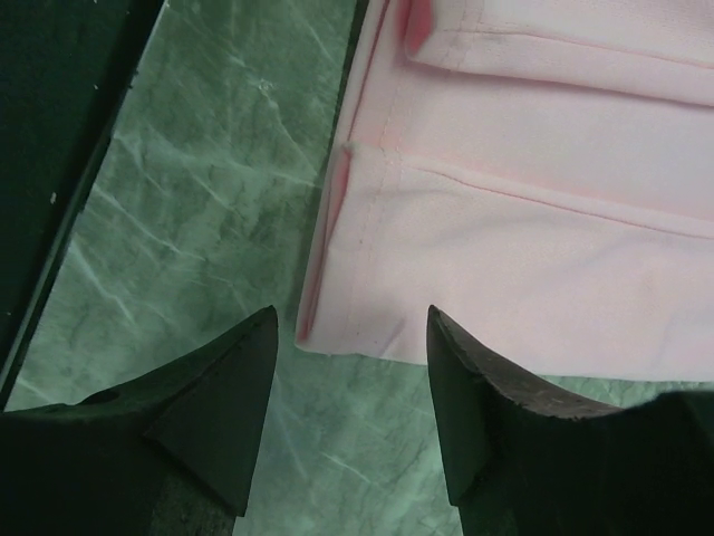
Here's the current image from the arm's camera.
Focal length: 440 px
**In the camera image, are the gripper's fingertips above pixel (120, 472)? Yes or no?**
Yes

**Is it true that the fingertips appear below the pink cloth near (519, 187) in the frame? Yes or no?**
Yes

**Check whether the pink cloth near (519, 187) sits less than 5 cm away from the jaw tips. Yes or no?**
No

